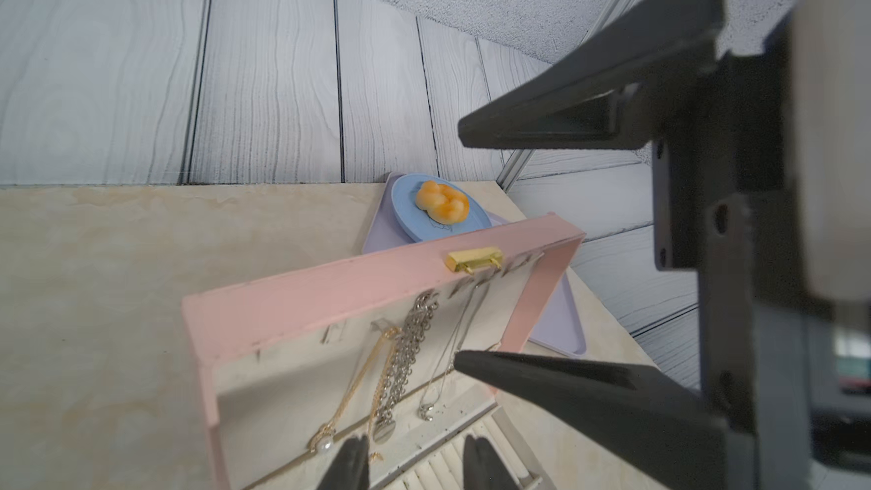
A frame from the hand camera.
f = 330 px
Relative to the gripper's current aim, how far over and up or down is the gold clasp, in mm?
32 millimetres right; 16 millimetres up

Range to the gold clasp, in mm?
around 155 millimetres

